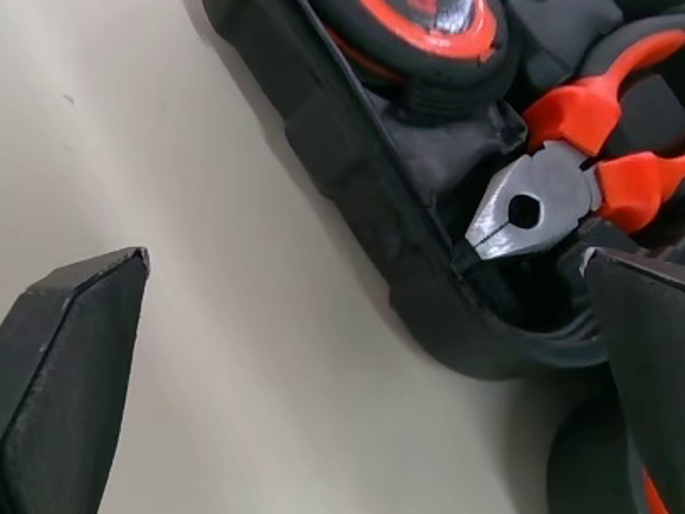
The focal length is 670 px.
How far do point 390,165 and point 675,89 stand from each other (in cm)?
12.2

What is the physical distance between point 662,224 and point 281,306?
106mm

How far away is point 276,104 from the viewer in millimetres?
159

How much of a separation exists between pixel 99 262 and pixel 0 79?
70mm

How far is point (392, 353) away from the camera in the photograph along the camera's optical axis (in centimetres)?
15.3

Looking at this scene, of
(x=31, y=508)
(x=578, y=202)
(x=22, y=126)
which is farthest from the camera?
(x=578, y=202)

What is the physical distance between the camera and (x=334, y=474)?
135 millimetres

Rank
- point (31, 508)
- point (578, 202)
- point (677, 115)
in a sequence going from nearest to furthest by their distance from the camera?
point (31, 508), point (578, 202), point (677, 115)

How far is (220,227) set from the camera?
0.144 metres

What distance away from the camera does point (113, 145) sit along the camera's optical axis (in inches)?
5.48

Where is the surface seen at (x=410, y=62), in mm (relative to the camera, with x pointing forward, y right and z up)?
(149, 15, 44)

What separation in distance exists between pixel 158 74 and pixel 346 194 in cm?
5.2

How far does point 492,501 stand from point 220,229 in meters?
0.086

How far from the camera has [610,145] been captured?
7.13 inches

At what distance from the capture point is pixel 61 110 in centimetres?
13.7

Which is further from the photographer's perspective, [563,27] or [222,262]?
[563,27]

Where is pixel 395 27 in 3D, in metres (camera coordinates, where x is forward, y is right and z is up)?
(0.151, 0.012, 0.053)

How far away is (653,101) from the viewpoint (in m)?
0.202

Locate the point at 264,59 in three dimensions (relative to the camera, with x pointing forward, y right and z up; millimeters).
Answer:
(154, -19, 47)

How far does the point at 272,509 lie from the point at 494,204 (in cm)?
7.9

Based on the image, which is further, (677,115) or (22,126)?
(677,115)

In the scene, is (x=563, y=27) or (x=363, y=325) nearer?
(x=363, y=325)

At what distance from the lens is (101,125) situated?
0.458 feet
